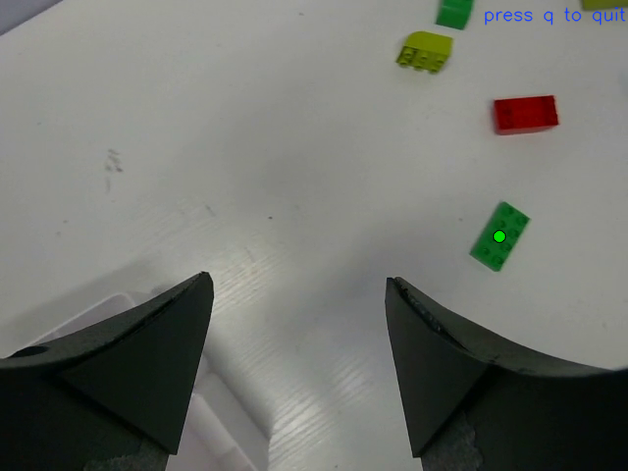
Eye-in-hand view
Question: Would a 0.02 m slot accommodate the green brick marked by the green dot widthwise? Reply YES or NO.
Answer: NO.

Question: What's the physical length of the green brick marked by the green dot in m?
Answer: 0.064 m.

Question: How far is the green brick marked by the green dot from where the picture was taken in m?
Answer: 0.378 m.

